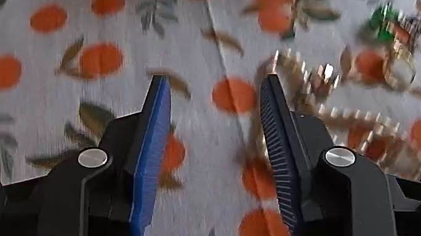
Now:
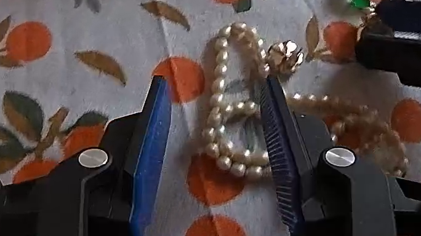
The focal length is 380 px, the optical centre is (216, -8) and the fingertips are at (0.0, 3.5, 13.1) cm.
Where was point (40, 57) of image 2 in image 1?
[113, 73]
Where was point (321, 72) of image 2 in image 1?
[352, 93]
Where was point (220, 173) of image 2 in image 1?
[269, 173]
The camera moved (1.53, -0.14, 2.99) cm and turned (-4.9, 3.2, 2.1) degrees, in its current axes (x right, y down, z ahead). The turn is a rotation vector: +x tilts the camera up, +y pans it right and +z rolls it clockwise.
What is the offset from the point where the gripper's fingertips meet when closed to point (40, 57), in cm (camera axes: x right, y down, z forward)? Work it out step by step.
In image 1: (113, 73)
Lens distortion: too large to triangulate
Estimated depth ≈ 14.5 cm
Right of the camera ≈ -7.3 cm
Down from the camera ≈ 2.7 cm
From the fingertips = (right, down, depth) - fingertips = (-7.3, 2.7, 14.5) - (0.0, 3.5, 13.1) = (-7.3, -0.8, 1.4) cm
Between the fingers? no
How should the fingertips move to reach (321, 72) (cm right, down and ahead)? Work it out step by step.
In image 1: (352, 93)
Lens distortion: too large to triangulate
Estimated depth ≈ 15.7 cm
Right of the camera ≈ 4.5 cm
Down from the camera ≈ 3.5 cm
From the fingertips = (right, down, depth) - fingertips = (4.5, 3.5, 15.7) - (0.0, 3.5, 13.1) = (4.5, 0.0, 2.6) cm
Between the fingers? no
